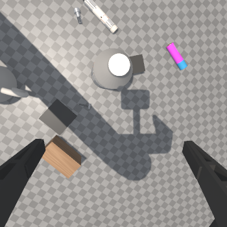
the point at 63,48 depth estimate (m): 0.381
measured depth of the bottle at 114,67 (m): 0.242
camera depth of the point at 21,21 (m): 0.362
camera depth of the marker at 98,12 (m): 0.367
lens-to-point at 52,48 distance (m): 0.378
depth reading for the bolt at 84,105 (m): 0.397
